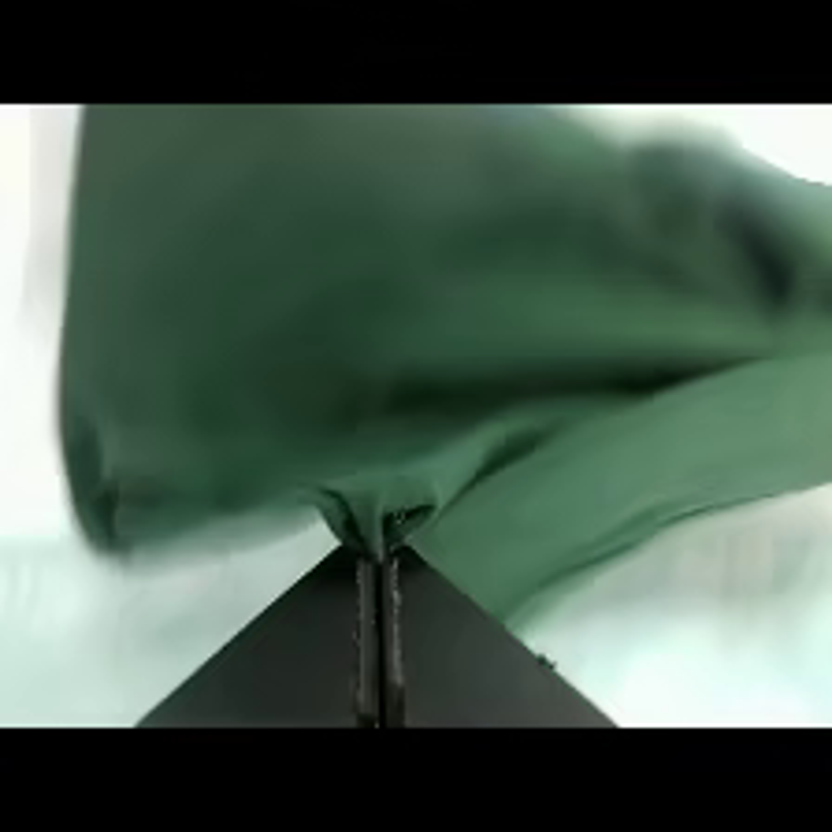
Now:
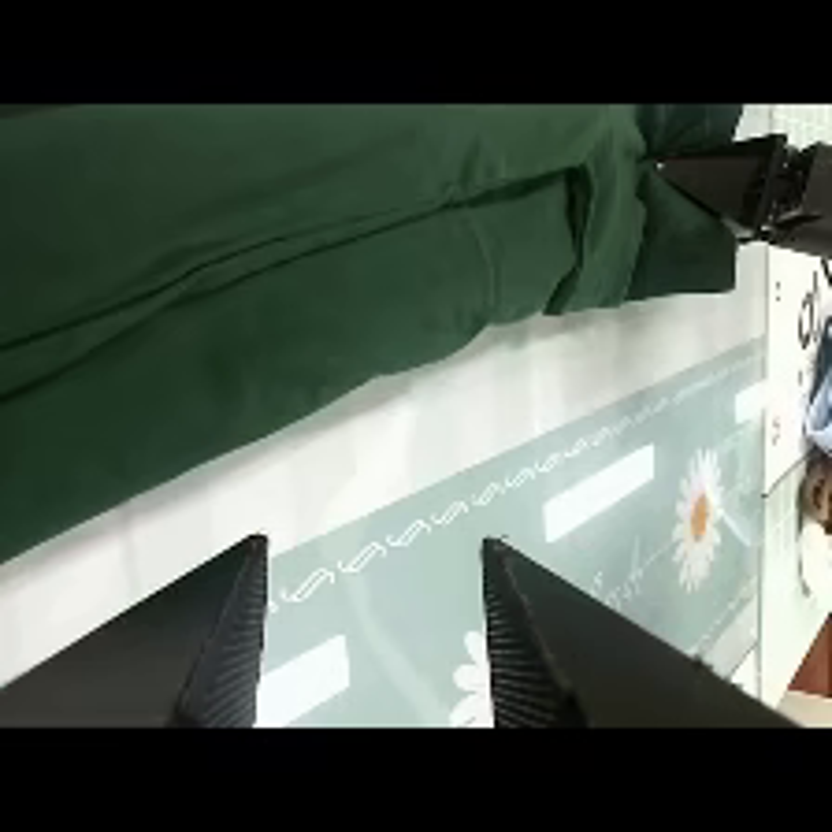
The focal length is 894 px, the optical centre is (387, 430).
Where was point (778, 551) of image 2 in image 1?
out of view
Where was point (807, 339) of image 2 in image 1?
out of view
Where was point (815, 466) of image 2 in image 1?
out of view
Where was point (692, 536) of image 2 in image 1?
out of view
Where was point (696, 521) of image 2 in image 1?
out of view
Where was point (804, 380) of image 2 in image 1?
out of view
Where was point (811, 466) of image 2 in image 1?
out of view
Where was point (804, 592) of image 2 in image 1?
out of view
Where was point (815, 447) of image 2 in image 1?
out of view
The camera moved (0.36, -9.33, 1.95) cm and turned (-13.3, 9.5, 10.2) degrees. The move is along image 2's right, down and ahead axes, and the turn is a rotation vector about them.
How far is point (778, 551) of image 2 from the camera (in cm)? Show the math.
Match in image 1: out of view, so can't triangulate
Depth by eye ~ 97.2 cm
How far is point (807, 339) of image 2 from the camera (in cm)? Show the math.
Match in image 1: out of view, so can't triangulate
Depth by eye ~ 100.2 cm
